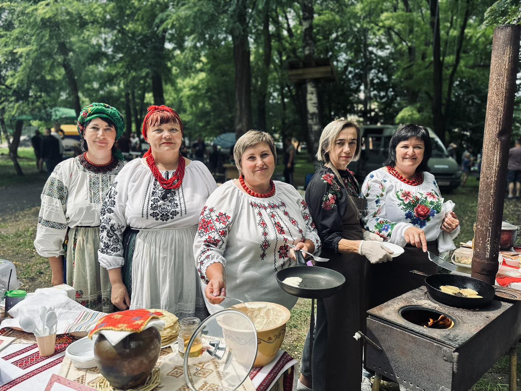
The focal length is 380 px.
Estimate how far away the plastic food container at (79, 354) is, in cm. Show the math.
Edge pixels: (85, 336), (85, 368)
Actual span ≈ 14.5 cm
Span in pixels = 368 − 336 = 32 px
Depth = focal length × actual span ÷ span in pixels = 380 × 14.5 ÷ 32 = 172.2 cm
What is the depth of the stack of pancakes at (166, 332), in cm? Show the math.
Edge pixels: (155, 308), (167, 345)
Actual span ≈ 18.9 cm
Span in pixels = √((167 − 155)² + (345 − 308)²) = 39 px
Depth = focal length × actual span ÷ span in pixels = 380 × 18.9 ÷ 39 = 184.2 cm
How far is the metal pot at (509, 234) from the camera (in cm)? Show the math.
Edge pixels: (508, 222), (504, 250)
Actual span ≈ 27.9 cm
Span in pixels = √((508 − 504)² + (250 − 222)²) = 28 px
Depth = focal length × actual span ÷ span in pixels = 380 × 27.9 ÷ 28 = 378.6 cm
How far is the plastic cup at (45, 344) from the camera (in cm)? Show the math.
Edge pixels: (45, 335), (45, 356)
Actual span ≈ 10.0 cm
Span in pixels = 356 − 335 = 21 px
Depth = focal length × actual span ÷ span in pixels = 380 × 10.0 ÷ 21 = 181.0 cm
